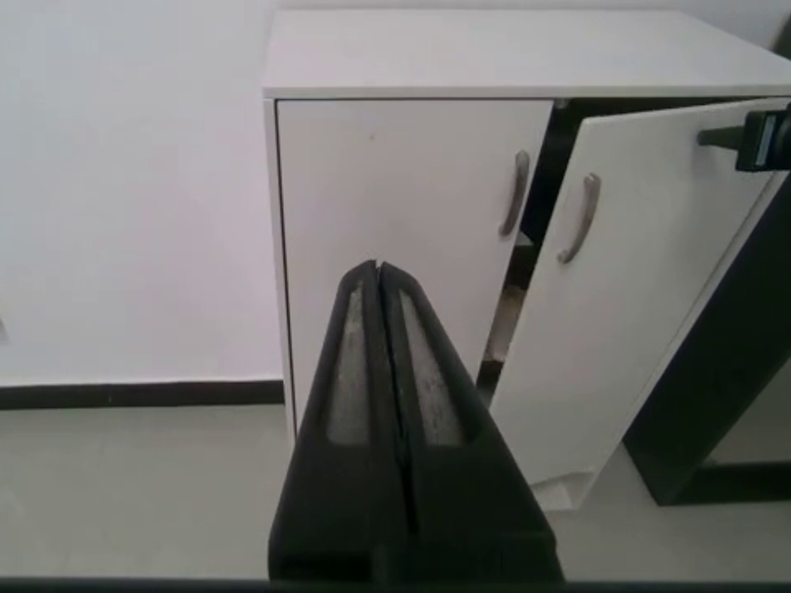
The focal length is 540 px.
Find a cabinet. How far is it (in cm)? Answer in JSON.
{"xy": [518, 48], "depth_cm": 47.7}
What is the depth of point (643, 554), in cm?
83.4
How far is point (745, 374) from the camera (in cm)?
66.5
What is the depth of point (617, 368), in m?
0.629
